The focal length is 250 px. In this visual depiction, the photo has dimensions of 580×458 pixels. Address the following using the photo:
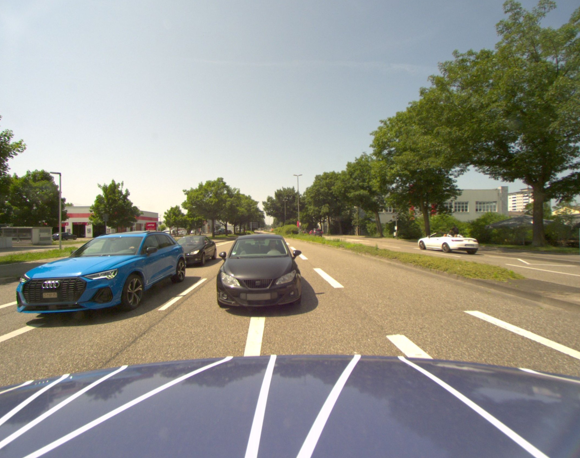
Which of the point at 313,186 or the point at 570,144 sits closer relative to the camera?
the point at 570,144

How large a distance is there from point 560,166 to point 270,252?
22.6 metres

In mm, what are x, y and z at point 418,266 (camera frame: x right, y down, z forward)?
(4386, 1294, 8892)

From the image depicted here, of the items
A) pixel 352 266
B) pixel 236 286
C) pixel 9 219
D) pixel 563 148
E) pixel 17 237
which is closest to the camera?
pixel 236 286

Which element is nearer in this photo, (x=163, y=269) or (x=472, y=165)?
(x=163, y=269)

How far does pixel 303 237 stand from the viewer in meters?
33.3

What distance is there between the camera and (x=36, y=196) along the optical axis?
89.7 ft

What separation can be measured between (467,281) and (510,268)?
19.6ft

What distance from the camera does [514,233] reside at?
24720mm

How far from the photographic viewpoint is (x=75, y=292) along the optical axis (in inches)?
154

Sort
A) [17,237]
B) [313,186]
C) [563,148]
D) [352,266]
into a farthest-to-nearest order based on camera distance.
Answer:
[313,186] > [17,237] > [563,148] > [352,266]

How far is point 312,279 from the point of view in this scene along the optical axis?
8087 mm

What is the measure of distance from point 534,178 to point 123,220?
42.4m

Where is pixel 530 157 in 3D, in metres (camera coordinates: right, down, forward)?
(16.42, -4.89, 18.37)

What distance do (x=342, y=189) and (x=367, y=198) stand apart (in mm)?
4341

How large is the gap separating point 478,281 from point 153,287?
7.99m

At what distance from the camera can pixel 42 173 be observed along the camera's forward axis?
2945 cm

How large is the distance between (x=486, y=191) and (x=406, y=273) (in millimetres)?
83458

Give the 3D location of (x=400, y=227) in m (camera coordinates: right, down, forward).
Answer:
(18.06, -0.22, 42.58)

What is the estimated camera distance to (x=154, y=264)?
19.3 ft

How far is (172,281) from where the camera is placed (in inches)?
276

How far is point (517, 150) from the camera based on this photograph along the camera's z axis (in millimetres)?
18401

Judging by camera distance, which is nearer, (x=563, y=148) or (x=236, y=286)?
(x=236, y=286)
